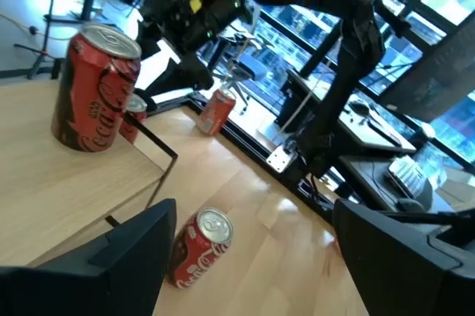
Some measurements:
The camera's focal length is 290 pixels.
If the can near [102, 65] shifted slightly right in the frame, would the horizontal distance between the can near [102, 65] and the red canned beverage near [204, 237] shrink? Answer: yes
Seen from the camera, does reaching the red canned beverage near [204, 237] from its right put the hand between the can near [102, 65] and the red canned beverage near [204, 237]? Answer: no
